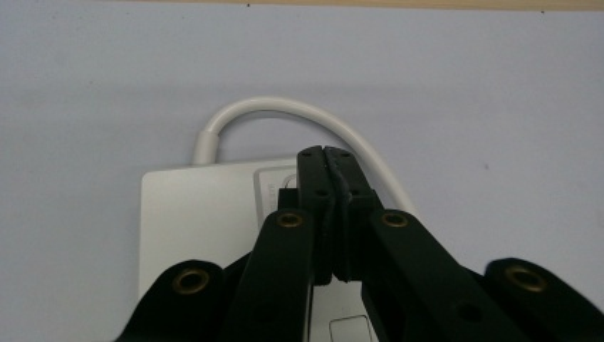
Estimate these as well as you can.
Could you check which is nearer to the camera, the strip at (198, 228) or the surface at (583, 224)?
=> strip at (198, 228)
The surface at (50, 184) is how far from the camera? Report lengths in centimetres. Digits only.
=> 13.4
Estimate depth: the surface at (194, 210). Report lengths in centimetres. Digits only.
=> 11.4
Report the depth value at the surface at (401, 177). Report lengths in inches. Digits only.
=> 6.1
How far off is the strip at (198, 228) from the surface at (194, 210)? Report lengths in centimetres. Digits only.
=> 0.7
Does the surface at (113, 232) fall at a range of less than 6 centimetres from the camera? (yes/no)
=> No
